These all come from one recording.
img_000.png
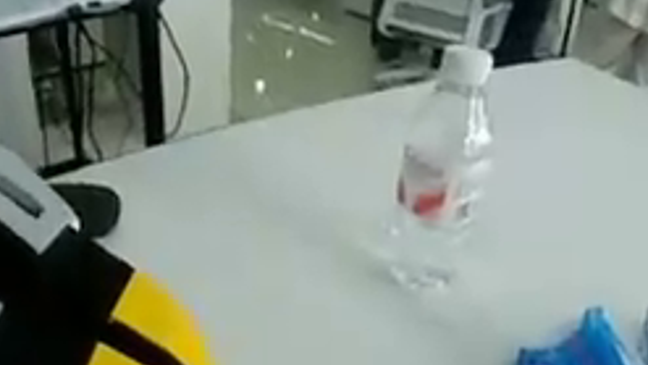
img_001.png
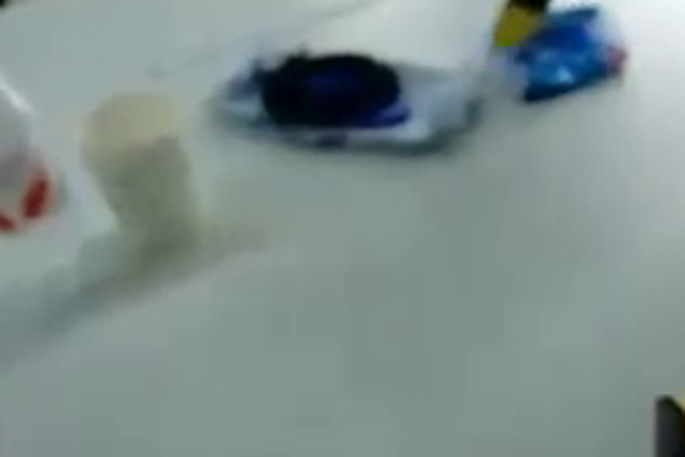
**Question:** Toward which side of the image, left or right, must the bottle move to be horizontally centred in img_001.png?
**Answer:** right

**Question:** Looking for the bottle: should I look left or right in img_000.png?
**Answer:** right

